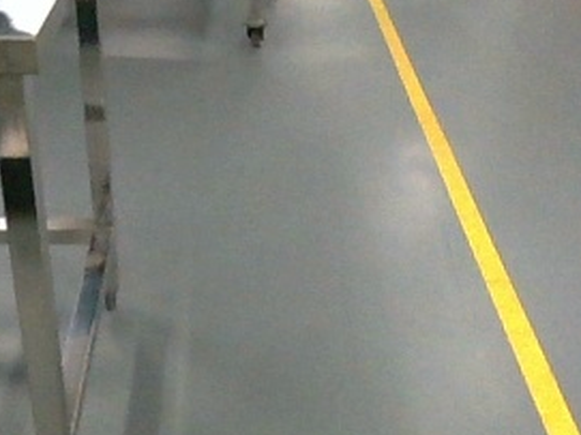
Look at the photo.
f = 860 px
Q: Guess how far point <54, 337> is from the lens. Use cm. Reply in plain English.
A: Looking through the camera, point <54, 337> is about 102.2 centimetres away.
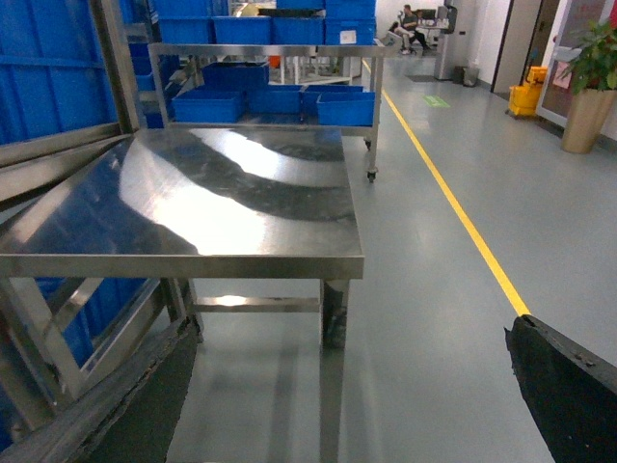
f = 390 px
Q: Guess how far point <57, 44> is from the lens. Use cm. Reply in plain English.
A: Looking through the camera, point <57, 44> is about 82.5 centimetres away.
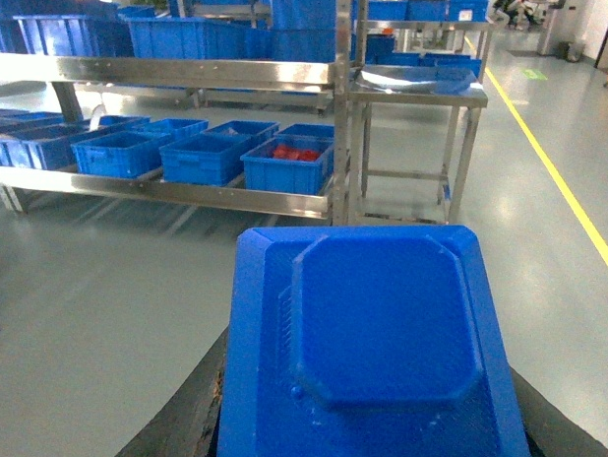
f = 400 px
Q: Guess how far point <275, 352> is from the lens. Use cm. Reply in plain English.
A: Looking through the camera, point <275, 352> is about 6.5 centimetres away.
